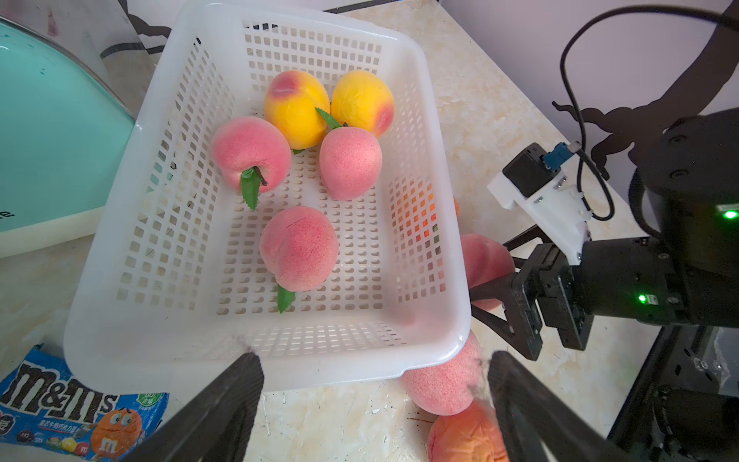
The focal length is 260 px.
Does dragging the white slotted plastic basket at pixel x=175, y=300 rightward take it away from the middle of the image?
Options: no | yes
no
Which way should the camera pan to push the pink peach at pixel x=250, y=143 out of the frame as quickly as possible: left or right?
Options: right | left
right
